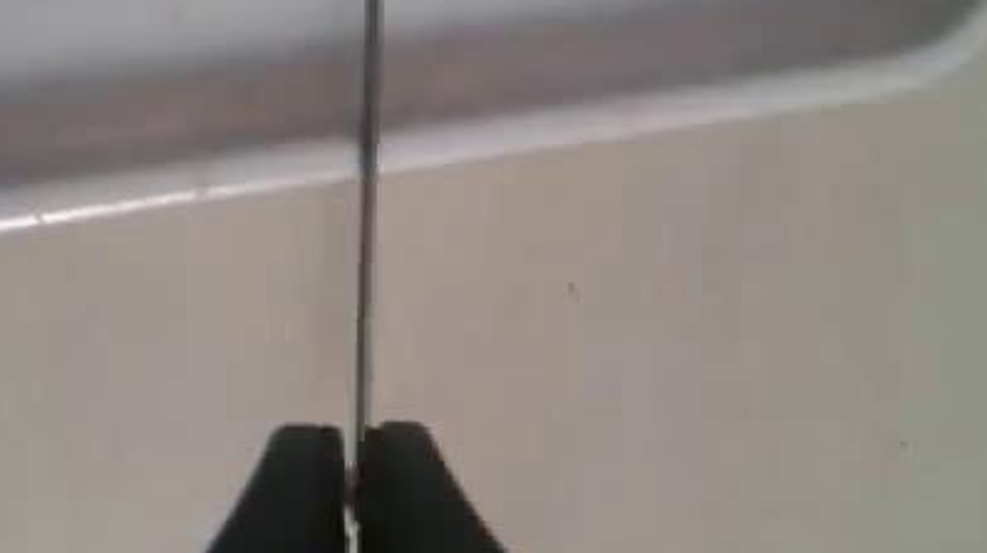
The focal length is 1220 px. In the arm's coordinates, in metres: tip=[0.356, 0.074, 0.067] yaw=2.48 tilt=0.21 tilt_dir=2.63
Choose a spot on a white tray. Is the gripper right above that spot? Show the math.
White tray: at (92, 6)
Spot straight below the gripper: (240, 229)
Gap right in the image: about -0.021 m
Gap up in the image: about 0.035 m
Image right, in the arm's axes = (cos(yaw), sin(yaw)) = (cos(2.48), sin(2.48)) = (-0.789, 0.614)
Image up, in the arm's axes = (-sin(yaw), cos(yaw)) = (-0.614, -0.789)
Move = gap right * image right + gap up * image up = -0.021 * (-0.789, 0.614) + 0.035 * (-0.614, -0.789) = (-0.005, -0.041) m
Goal = tip + move = (0.356, 0.074) + (-0.005, -0.041) = (0.351, 0.033) m
Length of the move = sqrt((-0.005)^2 + (-0.041)^2) = 0.041 m
Lined up (within 0.02 m)? 0.041 >= 0.02, so no
